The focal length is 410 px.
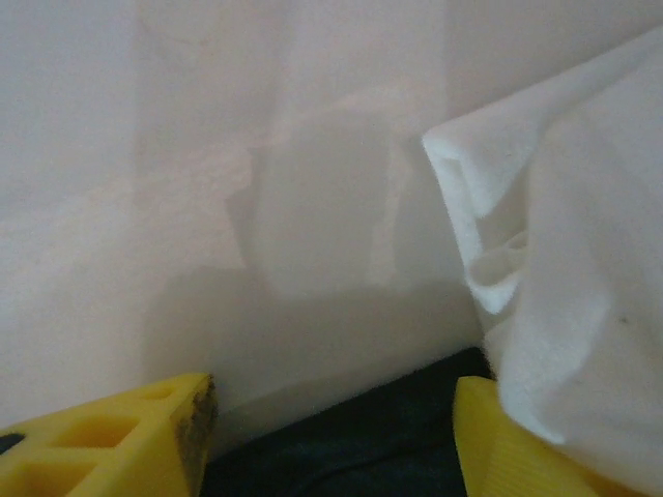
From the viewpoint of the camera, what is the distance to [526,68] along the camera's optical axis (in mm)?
83

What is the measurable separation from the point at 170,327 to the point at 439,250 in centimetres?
6.2

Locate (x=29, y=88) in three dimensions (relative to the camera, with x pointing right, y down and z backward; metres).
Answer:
(-0.060, -0.032, -0.081)

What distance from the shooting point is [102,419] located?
0.234 ft

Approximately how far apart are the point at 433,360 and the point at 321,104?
6.2 centimetres

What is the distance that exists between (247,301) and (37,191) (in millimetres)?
49

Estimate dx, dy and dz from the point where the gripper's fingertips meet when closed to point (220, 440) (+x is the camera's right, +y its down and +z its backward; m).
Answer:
(-0.027, 0.011, -0.001)

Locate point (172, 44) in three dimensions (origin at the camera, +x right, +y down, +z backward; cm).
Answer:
(-3.1, -4.1, -8.0)

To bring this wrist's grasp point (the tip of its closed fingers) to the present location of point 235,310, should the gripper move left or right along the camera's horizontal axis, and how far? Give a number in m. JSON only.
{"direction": "left", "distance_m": 0.022}

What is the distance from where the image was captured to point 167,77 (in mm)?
81

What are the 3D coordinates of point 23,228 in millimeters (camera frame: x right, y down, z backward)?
(-65, -4, -85)

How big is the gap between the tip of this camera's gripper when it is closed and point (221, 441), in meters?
0.029

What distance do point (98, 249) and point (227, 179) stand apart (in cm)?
3.2

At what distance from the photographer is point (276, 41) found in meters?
0.081

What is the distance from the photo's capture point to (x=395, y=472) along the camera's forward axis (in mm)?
89

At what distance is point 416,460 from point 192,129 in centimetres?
8.6

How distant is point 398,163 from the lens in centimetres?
8.6

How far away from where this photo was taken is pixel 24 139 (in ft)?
0.271

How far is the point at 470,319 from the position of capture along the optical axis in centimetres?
9.2

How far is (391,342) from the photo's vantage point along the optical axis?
0.303 feet
